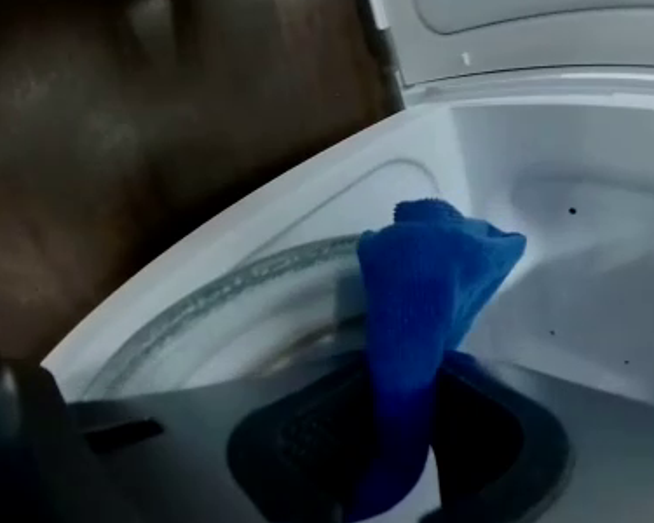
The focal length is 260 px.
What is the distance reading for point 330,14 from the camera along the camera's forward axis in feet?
0.336

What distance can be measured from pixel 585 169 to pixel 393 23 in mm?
119

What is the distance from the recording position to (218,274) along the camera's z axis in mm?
82

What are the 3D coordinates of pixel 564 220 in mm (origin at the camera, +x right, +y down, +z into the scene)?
(116, -17, 95)

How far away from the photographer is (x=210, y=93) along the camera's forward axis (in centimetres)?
9.9

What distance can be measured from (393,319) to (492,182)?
0.091m

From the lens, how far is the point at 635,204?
0.058m

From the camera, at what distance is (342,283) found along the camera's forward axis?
0.345ft

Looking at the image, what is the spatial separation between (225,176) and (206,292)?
58mm

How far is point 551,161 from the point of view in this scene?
0.252 ft

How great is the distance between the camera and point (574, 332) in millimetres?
136

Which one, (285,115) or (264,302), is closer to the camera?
(264,302)

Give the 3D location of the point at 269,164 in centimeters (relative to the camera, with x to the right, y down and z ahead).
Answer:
(-2.9, -4.5, 12.3)

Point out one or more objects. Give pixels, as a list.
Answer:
- blue cloth [428, 274]
- glass turntable plate [218, 298]

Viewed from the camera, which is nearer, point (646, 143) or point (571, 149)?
point (646, 143)

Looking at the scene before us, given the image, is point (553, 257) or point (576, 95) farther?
point (553, 257)

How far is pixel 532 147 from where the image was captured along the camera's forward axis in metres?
0.080

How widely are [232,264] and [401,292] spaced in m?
0.053
